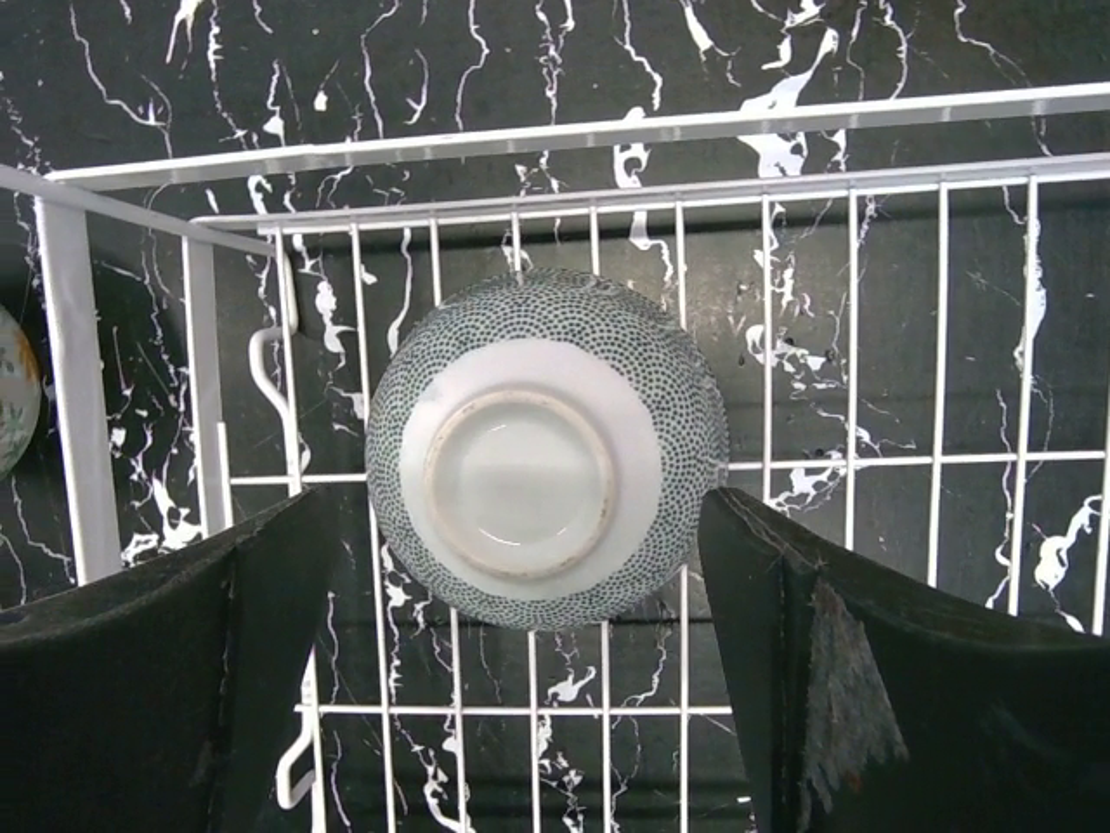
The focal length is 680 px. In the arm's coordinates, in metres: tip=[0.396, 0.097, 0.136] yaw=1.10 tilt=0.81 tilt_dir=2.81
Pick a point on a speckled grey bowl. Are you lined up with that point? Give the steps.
Speckled grey bowl: pixel (573, 337)
Spot straight below the gripper: (532, 484)
Gap right in the picture: about 0.008 m
Gap up in the picture: about 0.037 m
Picture right, in the arm's axes = (cos(yaw), sin(yaw)) = (cos(1.10), sin(1.10)) = (0.454, 0.891)
Picture up, in the arm's axes = (-sin(yaw), cos(yaw)) = (-0.891, 0.454)
Move = gap right * picture right + gap up * picture up = 0.008 * (0.454, 0.891) + 0.037 * (-0.891, 0.454) = (-0.029, 0.024) m
Goal = tip + move = (0.396, 0.097) + (-0.029, 0.024) = (0.367, 0.121) m
Length of the move = sqrt((-0.029)^2 + 0.024^2) = 0.038 m
Lined up (within 0.02 m)? 0.038 >= 0.02, so no
